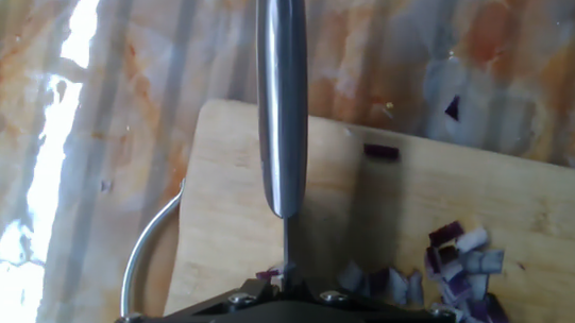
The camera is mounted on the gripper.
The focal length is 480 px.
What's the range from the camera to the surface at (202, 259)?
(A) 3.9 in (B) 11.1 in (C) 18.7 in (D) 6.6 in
(B)
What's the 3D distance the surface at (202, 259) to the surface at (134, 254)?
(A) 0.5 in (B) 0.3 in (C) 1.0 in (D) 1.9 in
(D)
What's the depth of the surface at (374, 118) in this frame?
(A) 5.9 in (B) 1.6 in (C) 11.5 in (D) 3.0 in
(C)
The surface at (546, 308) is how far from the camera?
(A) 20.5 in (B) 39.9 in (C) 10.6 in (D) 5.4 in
(C)
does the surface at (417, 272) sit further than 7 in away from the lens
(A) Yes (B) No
(A)
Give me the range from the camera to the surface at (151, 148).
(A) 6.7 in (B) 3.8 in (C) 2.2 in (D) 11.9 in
(D)
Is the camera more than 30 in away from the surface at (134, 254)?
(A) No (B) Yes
(A)
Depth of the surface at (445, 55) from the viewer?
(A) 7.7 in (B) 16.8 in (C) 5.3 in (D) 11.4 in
(D)
